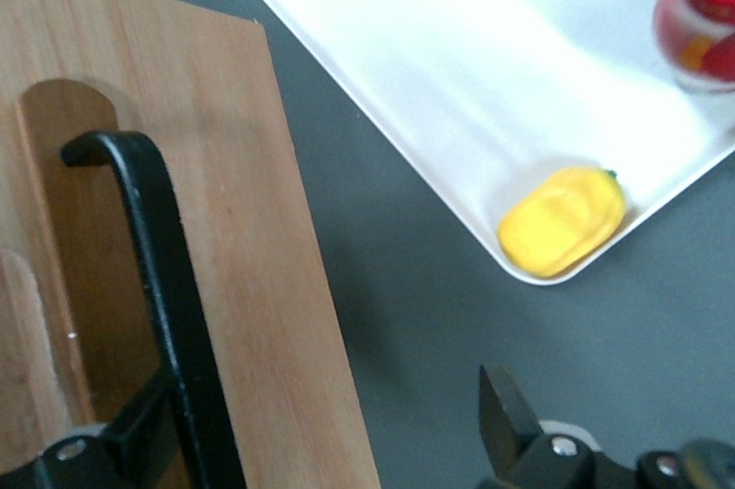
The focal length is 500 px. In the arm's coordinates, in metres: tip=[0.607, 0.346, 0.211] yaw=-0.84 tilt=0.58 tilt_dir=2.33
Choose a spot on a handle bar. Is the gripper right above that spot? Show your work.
Handle bar: at (169, 281)
Where the gripper would land: (328, 374)
Gap right in the picture ≈ -0.018 m
Gap up in the picture ≈ 0.039 m
Picture right, in the arm's axes = (cos(yaw), sin(yaw)) = (cos(-0.84), sin(-0.84)) = (0.667, -0.745)
Picture up, in the arm's axes = (-sin(yaw), cos(yaw)) = (0.745, 0.667)
Move = gap right × picture right + gap up × picture up = -0.018 × (0.667, -0.745) + 0.039 × (0.745, 0.667) = (0.017, 0.039) m
New position = tip + move = (0.607, 0.346) + (0.017, 0.039) = (0.624, 0.385) m
Distance to move = √(0.017² + 0.039²) = 0.043 m
Lined up (within 0.02 m)? 0.043 ≥ 0.02, so no
